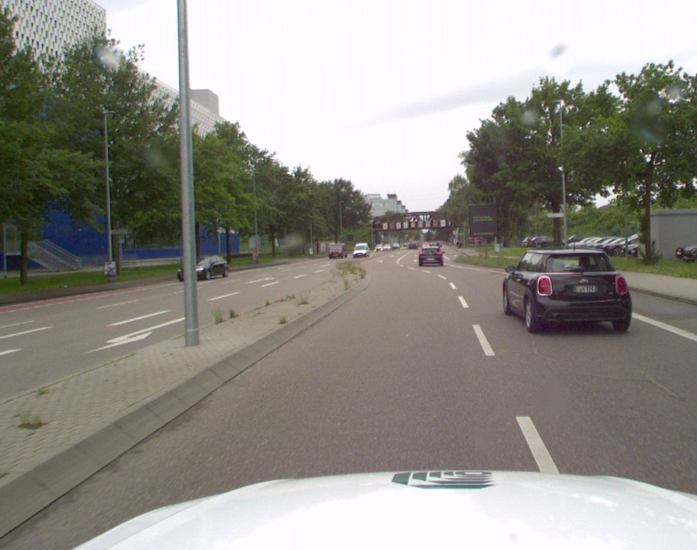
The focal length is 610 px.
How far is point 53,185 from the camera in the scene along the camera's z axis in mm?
35713

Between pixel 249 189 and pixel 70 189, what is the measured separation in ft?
105

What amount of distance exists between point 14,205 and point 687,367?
34.5 metres

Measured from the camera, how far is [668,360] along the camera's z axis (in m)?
7.19

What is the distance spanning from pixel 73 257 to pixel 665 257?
50721mm

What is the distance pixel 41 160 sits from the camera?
3270 centimetres

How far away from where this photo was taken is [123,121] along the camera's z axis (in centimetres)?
4586

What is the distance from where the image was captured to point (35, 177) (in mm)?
32730

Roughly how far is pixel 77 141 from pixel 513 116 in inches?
1164

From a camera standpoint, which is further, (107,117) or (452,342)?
(107,117)

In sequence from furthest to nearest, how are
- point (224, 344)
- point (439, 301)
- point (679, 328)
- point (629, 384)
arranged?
point (439, 301), point (679, 328), point (224, 344), point (629, 384)

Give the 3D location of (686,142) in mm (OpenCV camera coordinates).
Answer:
(13218, -5081, 21938)

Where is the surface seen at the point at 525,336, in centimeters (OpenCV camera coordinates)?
(283, 96, 938)

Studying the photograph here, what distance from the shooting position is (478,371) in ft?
23.2

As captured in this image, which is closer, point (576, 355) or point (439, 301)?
point (576, 355)

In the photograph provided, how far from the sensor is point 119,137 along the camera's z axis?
4606cm

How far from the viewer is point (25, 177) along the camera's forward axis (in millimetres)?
33979

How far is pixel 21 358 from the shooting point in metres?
10.4

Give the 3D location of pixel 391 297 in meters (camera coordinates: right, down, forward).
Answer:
(1.30, 0.61, 16.79)

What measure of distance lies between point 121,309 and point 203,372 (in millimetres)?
13803

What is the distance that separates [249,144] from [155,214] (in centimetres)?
1493

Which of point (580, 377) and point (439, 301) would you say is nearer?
point (580, 377)

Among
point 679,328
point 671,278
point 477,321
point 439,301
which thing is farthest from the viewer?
point 671,278
